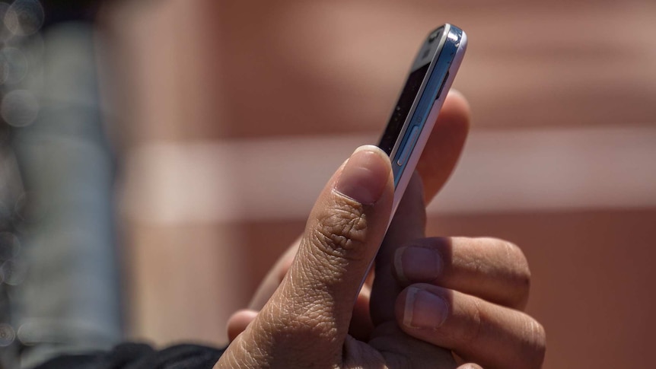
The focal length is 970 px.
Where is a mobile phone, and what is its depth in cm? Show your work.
Pixel: (421, 103)
Edges: (392, 214), (451, 25)
Size in the image = sqrt((451 - 392)^2 + (214 - 25)^2) = 198 px
True size: about 5.4 cm
Distance = focal length * true size / size in the image = 970 * 5.4 / 198 = 26.5 cm
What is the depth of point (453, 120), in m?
0.313
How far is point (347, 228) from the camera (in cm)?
23.8
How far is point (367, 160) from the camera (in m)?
0.238
